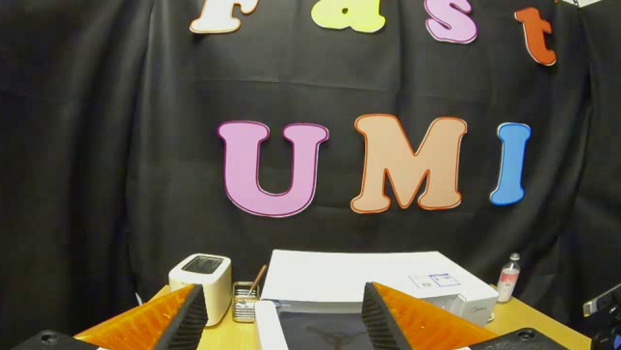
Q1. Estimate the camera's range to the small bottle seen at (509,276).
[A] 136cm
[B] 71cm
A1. B

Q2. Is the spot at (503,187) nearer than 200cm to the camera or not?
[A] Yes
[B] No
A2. A

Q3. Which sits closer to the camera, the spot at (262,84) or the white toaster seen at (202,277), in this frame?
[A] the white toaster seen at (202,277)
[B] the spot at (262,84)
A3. A

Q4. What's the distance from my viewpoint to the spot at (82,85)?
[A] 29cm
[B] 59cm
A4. B

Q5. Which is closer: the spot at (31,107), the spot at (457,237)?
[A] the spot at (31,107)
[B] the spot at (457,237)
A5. A

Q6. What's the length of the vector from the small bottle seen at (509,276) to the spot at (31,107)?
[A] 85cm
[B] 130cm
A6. B

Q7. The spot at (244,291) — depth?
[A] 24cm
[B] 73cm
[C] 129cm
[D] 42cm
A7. B

